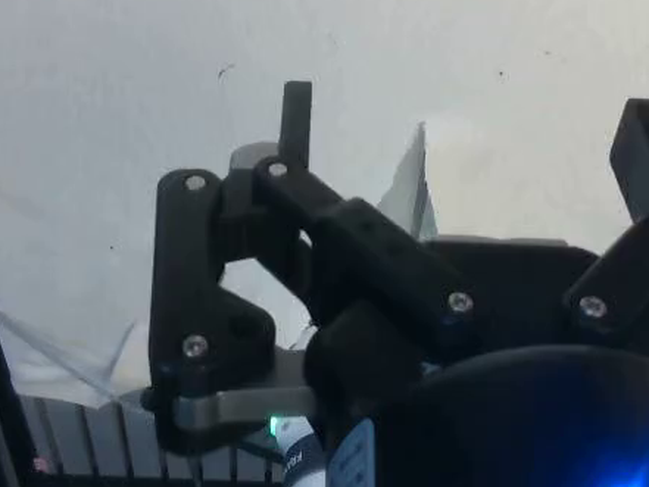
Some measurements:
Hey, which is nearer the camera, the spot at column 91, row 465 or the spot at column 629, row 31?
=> The spot at column 629, row 31
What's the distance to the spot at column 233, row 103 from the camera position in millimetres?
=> ~664 millimetres
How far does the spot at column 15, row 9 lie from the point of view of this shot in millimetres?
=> ~614 millimetres
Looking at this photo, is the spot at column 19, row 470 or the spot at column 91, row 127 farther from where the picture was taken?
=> The spot at column 19, row 470
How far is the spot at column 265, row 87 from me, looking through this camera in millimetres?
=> ~652 millimetres
